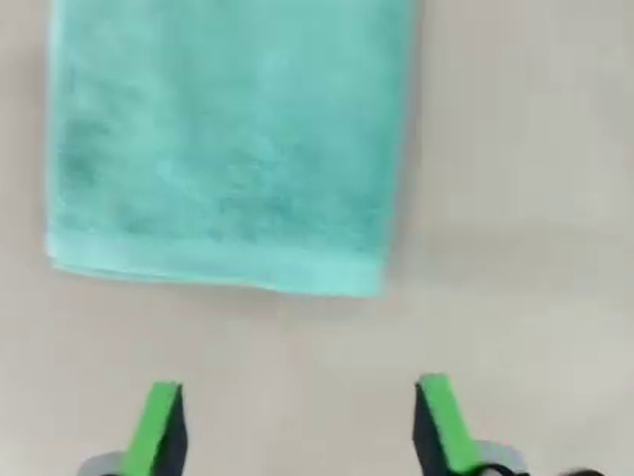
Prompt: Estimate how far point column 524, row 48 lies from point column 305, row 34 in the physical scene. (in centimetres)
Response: 10.4 centimetres.

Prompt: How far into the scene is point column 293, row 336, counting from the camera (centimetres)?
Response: 27.6 centimetres.

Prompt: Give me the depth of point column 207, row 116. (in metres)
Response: 0.252 metres.

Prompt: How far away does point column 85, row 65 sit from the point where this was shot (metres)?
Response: 0.246 metres.

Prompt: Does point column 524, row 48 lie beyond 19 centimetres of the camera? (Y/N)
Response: Y.

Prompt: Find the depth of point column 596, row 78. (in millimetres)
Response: 246 millimetres.

